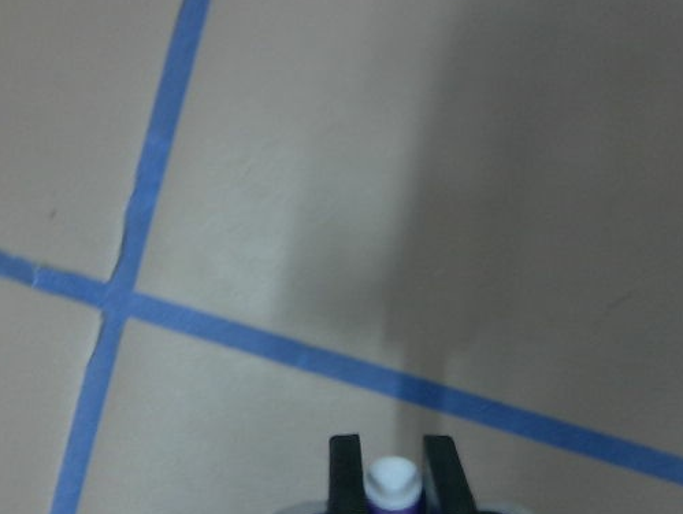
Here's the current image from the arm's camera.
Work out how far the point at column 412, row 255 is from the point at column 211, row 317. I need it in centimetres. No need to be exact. 8
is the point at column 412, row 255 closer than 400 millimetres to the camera yes
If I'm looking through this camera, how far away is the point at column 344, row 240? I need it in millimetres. 227
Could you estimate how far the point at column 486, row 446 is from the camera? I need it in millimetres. 234
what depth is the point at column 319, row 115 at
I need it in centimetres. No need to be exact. 22
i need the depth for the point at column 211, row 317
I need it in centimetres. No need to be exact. 23
